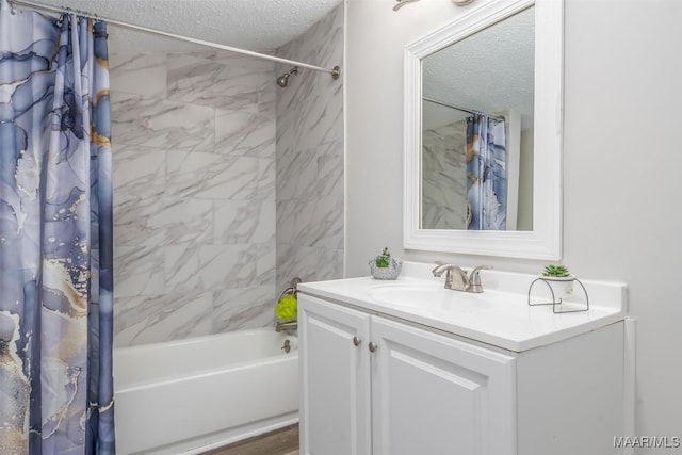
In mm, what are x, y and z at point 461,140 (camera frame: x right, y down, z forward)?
(498, -360, 1644)

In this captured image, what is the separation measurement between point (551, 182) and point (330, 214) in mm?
1352

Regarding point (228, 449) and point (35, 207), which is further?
point (228, 449)

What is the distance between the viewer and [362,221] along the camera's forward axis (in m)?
2.18

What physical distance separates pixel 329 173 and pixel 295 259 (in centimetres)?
72

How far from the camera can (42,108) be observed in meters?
1.64

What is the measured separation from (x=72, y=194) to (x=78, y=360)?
69 cm

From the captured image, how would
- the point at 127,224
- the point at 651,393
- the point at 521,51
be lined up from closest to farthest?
the point at 651,393
the point at 521,51
the point at 127,224

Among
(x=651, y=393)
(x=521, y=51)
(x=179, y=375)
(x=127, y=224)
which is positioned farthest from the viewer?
(x=127, y=224)

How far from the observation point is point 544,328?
0.95 m

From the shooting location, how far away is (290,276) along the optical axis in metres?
2.88

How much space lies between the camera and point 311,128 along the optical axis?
2621 millimetres

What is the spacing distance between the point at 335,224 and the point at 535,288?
1.28 meters

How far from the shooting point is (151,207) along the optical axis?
2631 mm

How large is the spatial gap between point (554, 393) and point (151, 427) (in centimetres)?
181

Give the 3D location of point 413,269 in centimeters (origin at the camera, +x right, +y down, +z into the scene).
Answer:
(33, 19, 180)

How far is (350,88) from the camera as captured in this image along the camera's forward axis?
89.4 inches

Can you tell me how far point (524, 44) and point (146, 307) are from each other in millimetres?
2558

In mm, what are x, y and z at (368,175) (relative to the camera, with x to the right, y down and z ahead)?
(145, -279, 2135)

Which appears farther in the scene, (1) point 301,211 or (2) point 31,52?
(1) point 301,211

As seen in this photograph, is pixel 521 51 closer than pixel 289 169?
Yes

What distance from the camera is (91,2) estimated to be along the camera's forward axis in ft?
6.81

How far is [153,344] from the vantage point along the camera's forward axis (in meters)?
2.58
